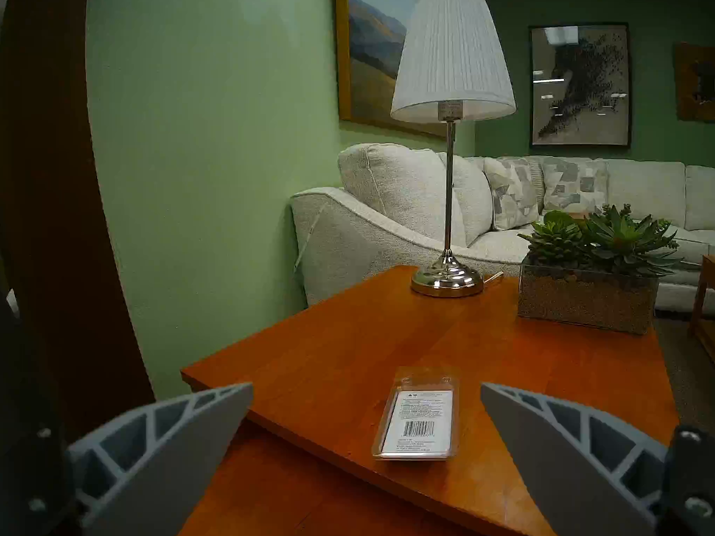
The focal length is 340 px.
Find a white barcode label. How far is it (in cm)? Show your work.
Location: (420, 416)
Edge pixels: (389, 422), (451, 424)
Apparent size = sqrt((451 - 389)**2 + (424 - 422)**2) = 62 px
Actual size ~ 5.7 cm
Depth = focal length * actual size / apparent size = 340 * 5.7 / 62 = 31.3 cm
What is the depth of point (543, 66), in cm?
244.3
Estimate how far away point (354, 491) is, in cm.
37.3
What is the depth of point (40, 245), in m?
0.513
